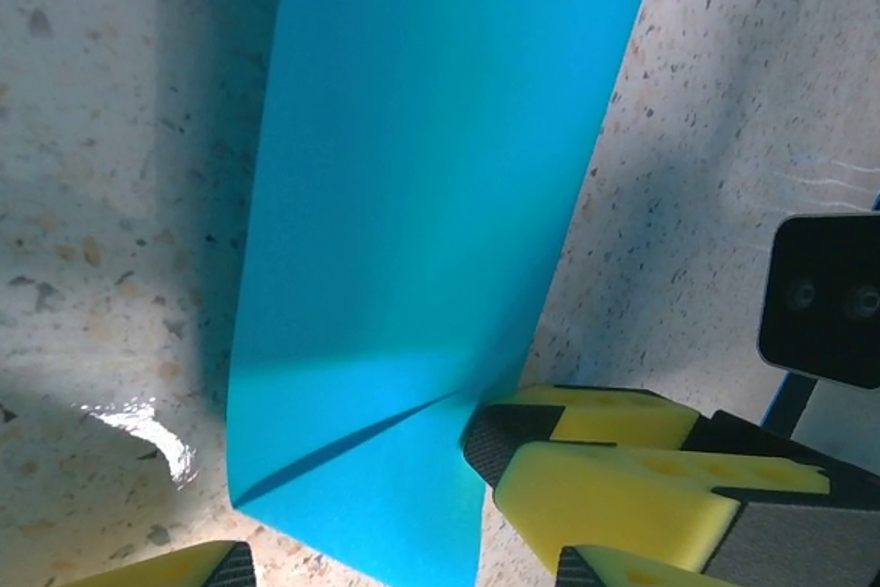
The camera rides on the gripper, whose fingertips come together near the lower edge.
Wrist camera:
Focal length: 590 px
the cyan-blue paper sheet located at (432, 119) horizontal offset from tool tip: right 4 mm
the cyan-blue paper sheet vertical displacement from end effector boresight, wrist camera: up 63 mm
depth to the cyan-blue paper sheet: 97 mm
